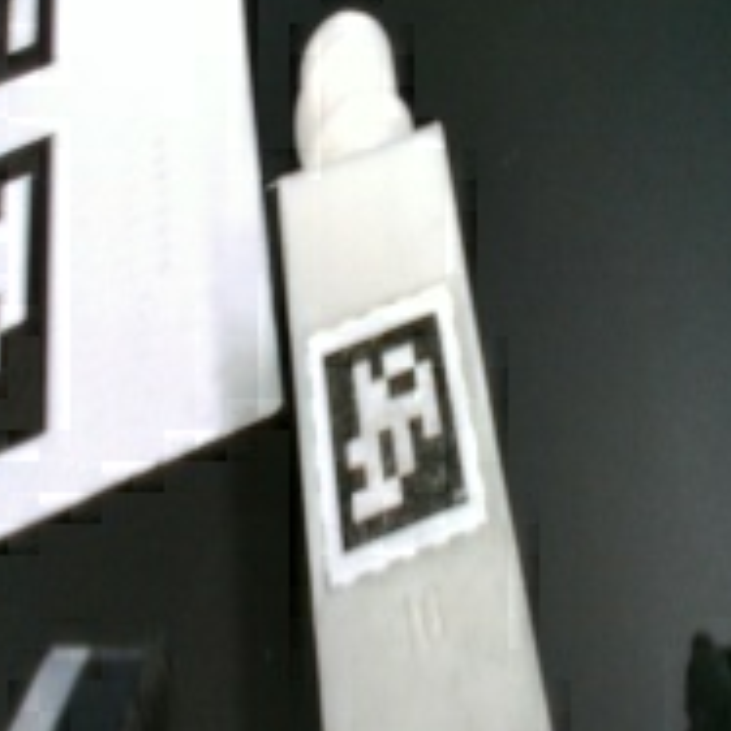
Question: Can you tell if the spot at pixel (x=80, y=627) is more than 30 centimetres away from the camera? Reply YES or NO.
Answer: NO

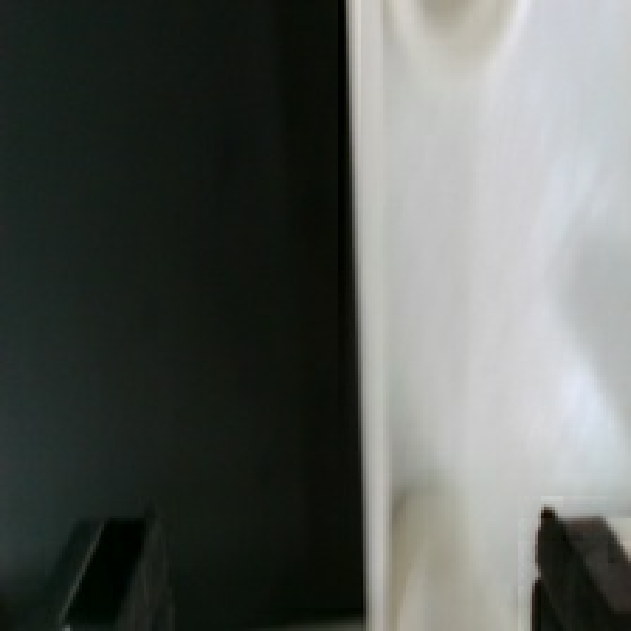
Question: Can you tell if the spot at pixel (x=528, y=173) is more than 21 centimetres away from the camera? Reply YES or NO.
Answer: NO

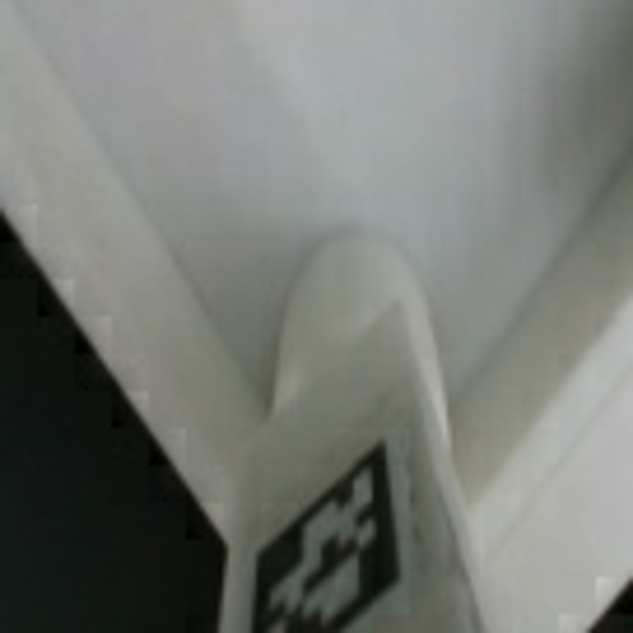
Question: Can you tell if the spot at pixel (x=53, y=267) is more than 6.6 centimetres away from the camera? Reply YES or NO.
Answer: YES

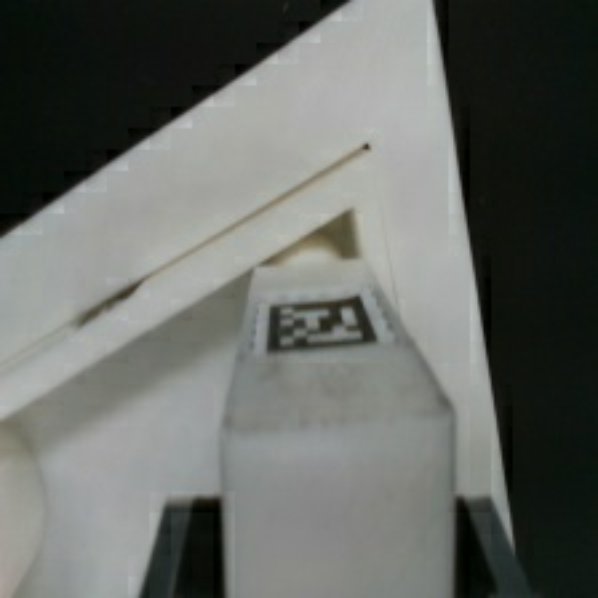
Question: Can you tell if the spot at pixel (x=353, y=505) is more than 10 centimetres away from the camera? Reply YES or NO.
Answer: NO

